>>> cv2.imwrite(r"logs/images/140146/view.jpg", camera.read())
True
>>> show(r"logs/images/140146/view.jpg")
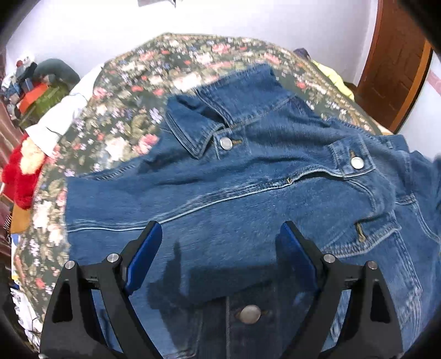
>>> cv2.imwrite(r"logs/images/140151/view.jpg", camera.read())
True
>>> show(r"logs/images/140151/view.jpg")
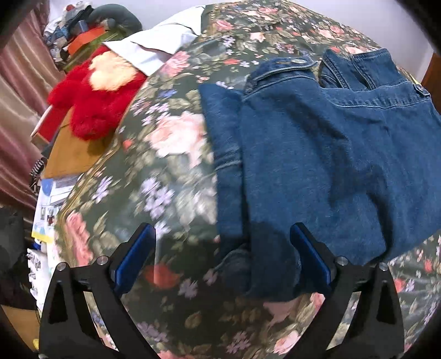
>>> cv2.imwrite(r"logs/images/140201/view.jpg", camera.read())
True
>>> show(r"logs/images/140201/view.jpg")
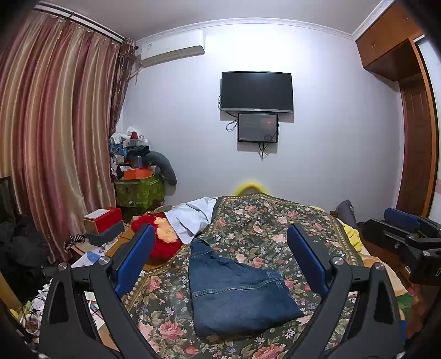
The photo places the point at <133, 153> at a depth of 1.623 m.
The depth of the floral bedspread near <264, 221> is 0.876 m.
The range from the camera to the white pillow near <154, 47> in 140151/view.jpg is 0.280 m.
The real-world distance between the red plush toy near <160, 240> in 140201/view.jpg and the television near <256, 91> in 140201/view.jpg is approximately 1.565 m.
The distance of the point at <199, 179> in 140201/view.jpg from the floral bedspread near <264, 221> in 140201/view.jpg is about 1.147 m.
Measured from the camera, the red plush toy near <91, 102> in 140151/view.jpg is 0.213 m away.
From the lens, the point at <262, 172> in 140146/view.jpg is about 0.183 m away.
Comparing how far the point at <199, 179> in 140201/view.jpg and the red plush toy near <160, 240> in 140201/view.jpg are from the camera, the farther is the point at <199, 179> in 140201/view.jpg.
